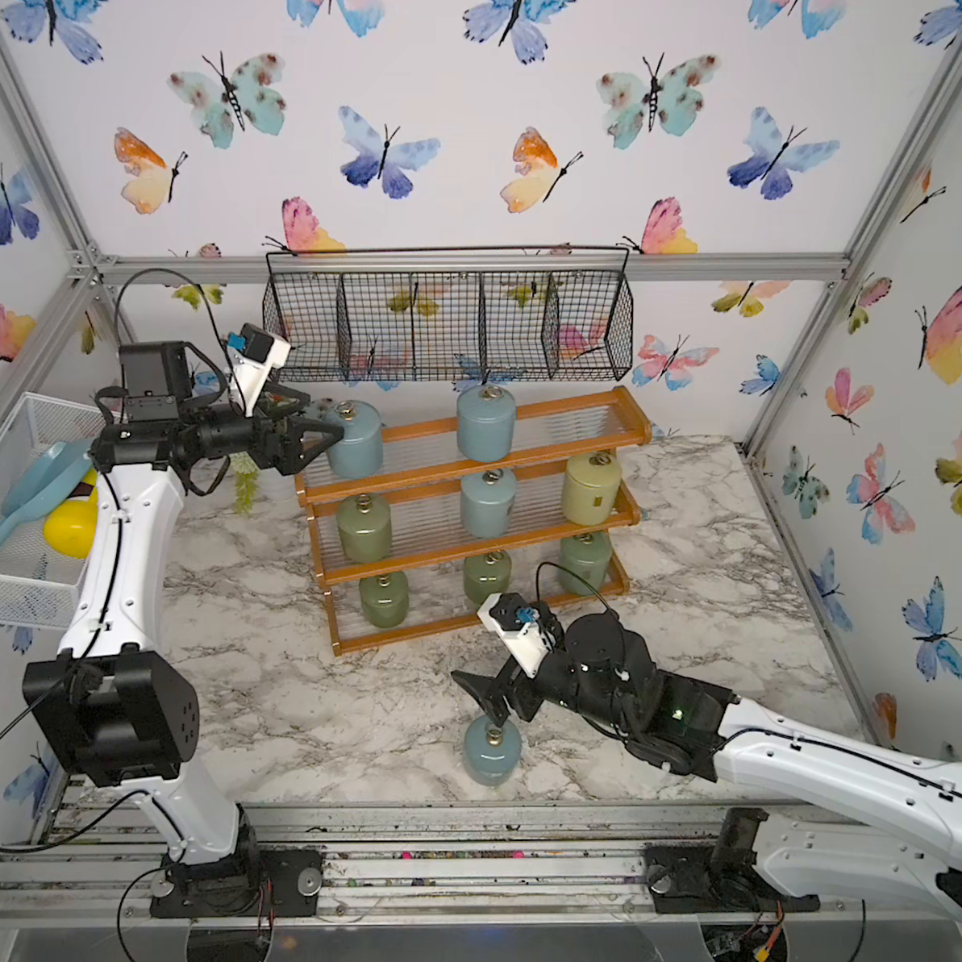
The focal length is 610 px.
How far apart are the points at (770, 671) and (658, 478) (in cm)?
40.8
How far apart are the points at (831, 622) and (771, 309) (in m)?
0.54
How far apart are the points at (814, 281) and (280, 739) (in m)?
1.09
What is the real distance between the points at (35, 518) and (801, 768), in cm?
80.5
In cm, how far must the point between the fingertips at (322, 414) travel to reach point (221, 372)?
13.7
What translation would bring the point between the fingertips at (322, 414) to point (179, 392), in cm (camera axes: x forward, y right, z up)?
-12.0, -12.6, 0.4
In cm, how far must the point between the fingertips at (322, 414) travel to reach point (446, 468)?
17.7
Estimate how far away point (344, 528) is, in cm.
84.0
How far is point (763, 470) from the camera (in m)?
1.25
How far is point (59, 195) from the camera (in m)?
0.85
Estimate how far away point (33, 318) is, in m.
0.86
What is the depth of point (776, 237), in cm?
92.6
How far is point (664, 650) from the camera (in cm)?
96.3
